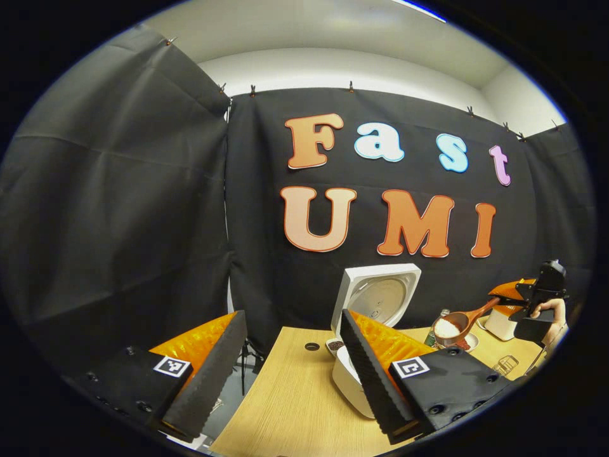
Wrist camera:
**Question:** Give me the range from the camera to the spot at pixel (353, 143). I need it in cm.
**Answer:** 82.5 cm

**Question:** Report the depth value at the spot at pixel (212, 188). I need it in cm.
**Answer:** 80.8 cm

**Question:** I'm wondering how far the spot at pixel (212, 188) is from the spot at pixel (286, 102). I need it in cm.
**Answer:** 64.1 cm

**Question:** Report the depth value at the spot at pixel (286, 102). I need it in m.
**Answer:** 0.871 m

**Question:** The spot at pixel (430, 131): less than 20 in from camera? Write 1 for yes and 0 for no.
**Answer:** 0

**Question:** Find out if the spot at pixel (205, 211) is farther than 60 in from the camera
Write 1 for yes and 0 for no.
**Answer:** 0

